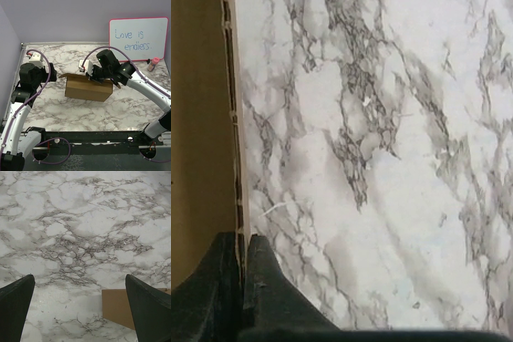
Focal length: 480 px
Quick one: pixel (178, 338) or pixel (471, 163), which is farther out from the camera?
The more distant is pixel (471, 163).
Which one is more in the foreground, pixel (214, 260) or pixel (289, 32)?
Pixel (214, 260), I think.
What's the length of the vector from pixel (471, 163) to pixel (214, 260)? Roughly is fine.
Roughly 38 cm in a straight line.
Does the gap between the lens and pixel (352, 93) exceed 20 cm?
yes
